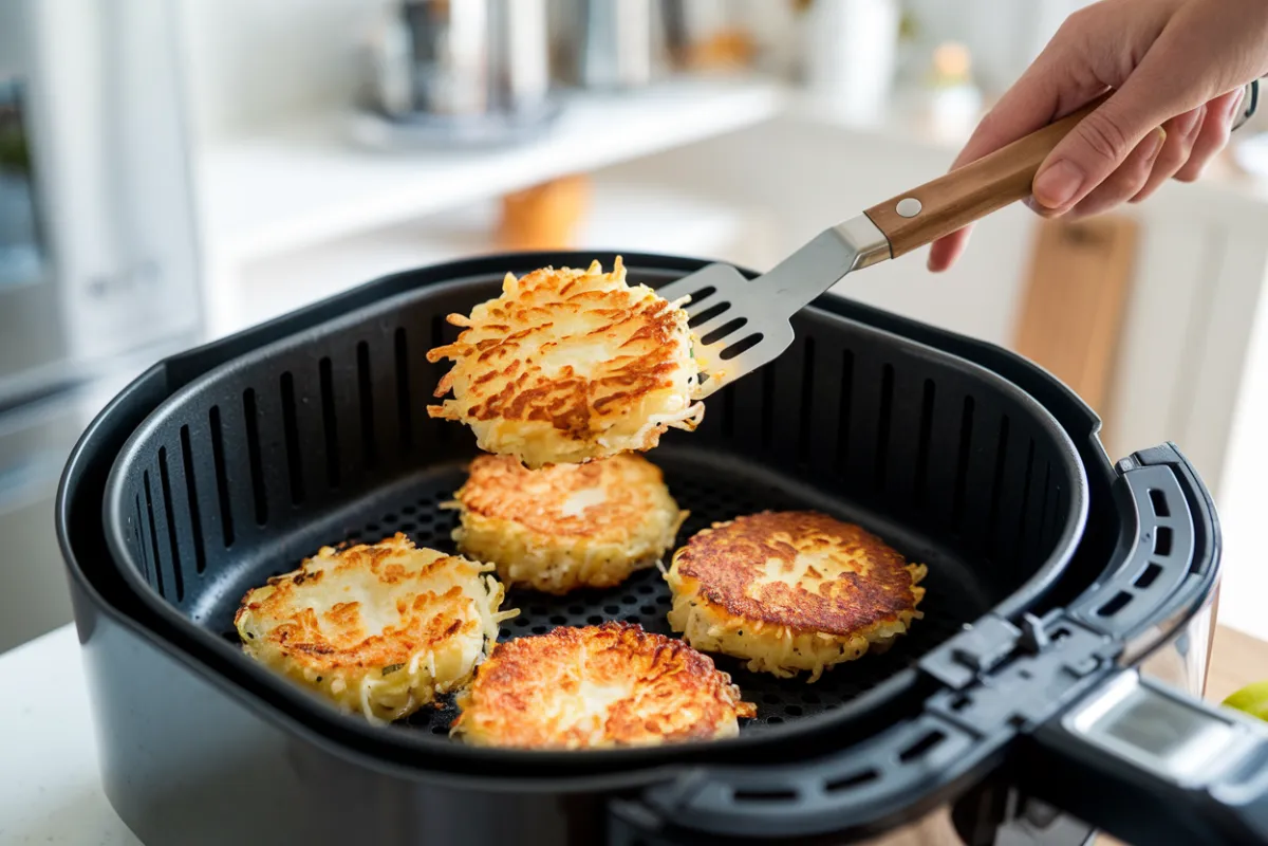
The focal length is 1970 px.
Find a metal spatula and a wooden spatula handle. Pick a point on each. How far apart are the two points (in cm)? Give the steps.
Metal spatula: at (843, 250), depth ~ 54.0 cm
Wooden spatula handle: at (970, 189), depth ~ 54.2 cm
Gap across the image ~ 3.9 cm
Depth gap = 54.2 - 54.0 = 0.2 cm
Total distance = sqrt(gap across the image**2 + depth gap**2) = sqrt(3.9**2 + 0.2**2) = 3.9 cm
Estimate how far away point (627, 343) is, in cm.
54.2
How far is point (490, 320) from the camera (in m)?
0.561
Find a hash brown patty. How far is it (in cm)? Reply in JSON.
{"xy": [598, 692], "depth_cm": 51.1}
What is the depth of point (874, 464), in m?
0.608
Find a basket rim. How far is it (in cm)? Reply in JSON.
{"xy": [511, 762], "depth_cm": 41.1}
